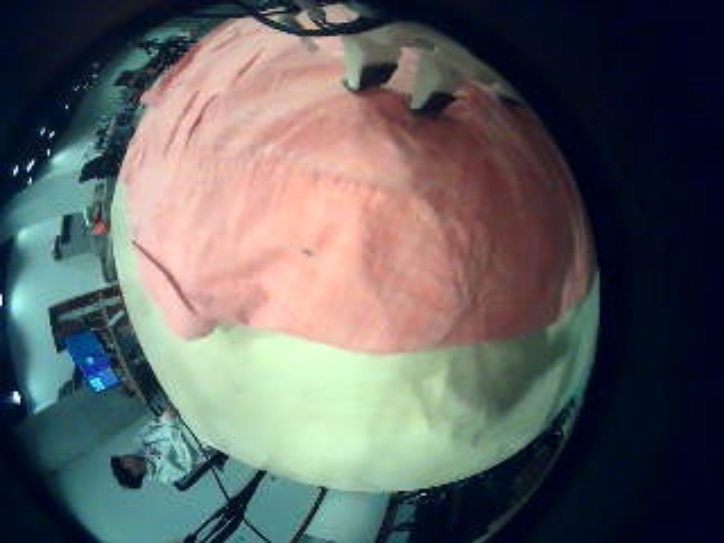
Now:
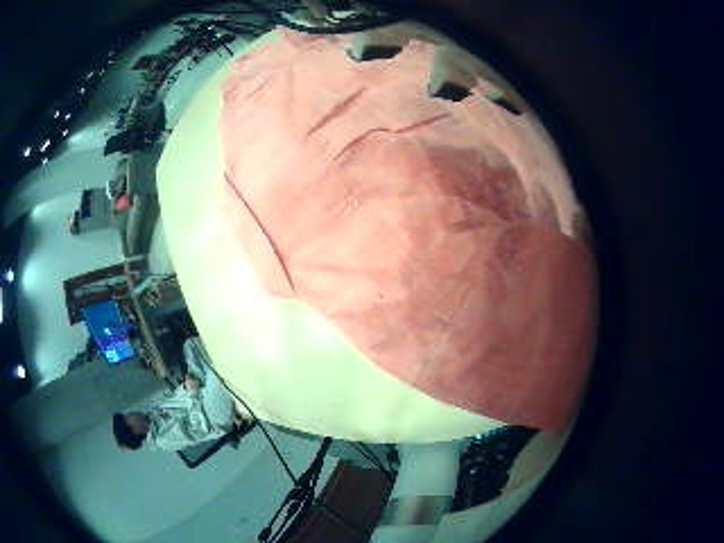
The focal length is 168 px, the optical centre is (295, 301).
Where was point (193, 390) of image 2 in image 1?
[172, 420]
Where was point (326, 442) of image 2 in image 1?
[261, 473]
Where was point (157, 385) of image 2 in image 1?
[141, 414]
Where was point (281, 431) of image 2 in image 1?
hidden
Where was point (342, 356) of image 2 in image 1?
[228, 408]
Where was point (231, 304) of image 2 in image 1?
[159, 350]
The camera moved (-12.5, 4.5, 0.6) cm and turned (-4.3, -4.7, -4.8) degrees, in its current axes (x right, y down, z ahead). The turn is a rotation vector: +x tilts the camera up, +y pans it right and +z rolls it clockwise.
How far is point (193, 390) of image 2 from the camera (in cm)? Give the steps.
Same point in image 1: (172, 420)
Lens distortion: too large to triangulate
Depth ≈ 91.3 cm
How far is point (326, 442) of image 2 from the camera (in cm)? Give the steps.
Same point in image 1: (261, 473)
Lens distortion: too large to triangulate
Depth ≈ 24.5 cm
